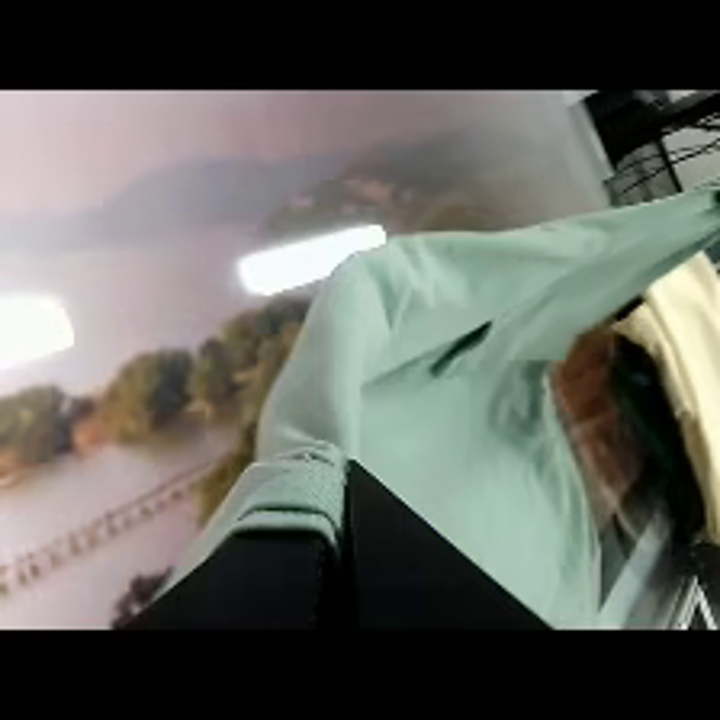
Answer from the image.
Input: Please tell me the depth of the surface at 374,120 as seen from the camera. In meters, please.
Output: 0.658
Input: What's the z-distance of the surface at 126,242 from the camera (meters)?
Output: 0.430
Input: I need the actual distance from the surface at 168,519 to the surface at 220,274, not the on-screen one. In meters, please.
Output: 0.156
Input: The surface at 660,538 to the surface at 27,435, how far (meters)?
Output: 0.786
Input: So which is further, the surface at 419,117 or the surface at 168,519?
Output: surface at 419,117
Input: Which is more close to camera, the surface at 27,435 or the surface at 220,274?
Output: surface at 27,435
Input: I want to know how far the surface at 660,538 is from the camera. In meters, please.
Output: 0.914
